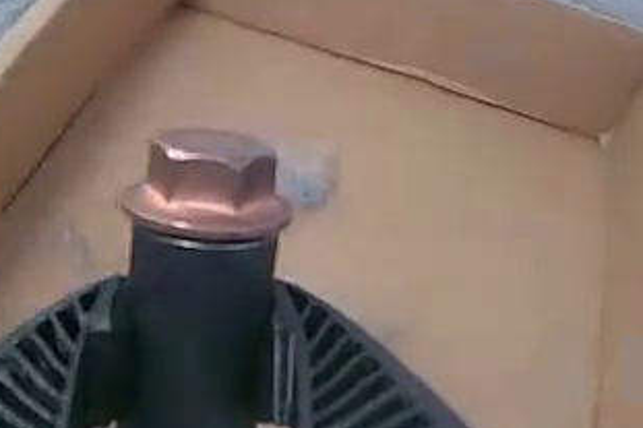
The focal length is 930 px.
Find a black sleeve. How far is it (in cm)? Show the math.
Position in the image: (189, 389)
Endpoints: (112, 365), (260, 375)
Size in pixels = √((260 - 112)² + (375 - 365)²) = 148 px
True size ≈ 1.8 cm
Distance from the camera = focal length · true size / size in pixels = 930 · 1.8 / 148 = 11.3 cm
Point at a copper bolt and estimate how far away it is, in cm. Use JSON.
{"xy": [207, 182], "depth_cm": 11.2}
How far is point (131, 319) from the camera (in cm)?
11.5
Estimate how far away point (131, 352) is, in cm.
11.5
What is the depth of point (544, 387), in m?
0.266
